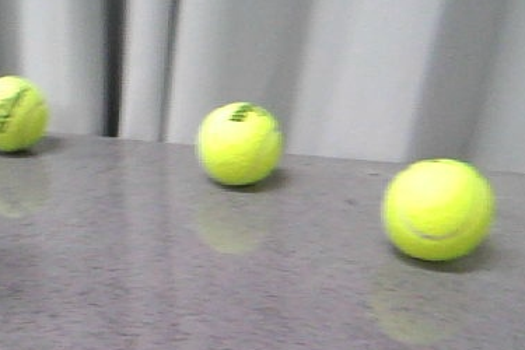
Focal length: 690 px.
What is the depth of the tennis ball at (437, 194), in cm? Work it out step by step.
Physical size ≈ 6.3 cm
Endpoints: (437, 160), (437, 259)
Size in the image = 259 − 160 = 99 px
Depth = focal length × physical size ÷ size in the image = 690 × 6.3 ÷ 99 = 43.9 cm
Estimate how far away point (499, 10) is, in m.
0.594
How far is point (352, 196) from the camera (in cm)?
55.7
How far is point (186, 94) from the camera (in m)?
0.649
